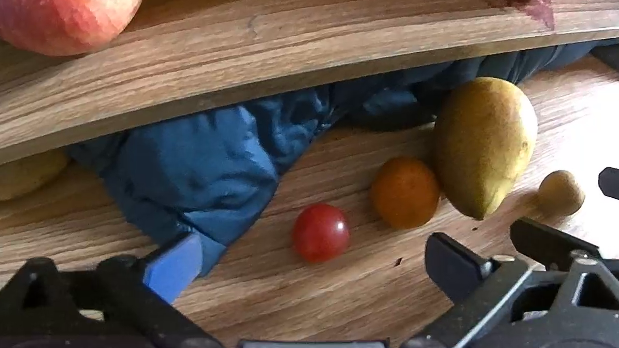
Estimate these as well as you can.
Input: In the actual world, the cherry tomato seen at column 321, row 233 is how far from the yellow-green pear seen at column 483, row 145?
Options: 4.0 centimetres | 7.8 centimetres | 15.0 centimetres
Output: 7.8 centimetres
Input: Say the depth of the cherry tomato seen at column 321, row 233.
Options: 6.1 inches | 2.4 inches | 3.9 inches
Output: 6.1 inches
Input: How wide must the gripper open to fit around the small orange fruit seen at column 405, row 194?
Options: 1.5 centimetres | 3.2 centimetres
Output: 3.2 centimetres
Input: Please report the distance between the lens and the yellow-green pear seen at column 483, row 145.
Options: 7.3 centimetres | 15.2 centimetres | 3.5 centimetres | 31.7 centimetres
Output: 15.2 centimetres
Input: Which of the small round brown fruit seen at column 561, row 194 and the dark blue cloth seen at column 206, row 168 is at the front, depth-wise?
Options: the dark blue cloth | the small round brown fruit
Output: the dark blue cloth
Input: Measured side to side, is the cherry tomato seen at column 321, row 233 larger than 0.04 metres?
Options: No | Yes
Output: No
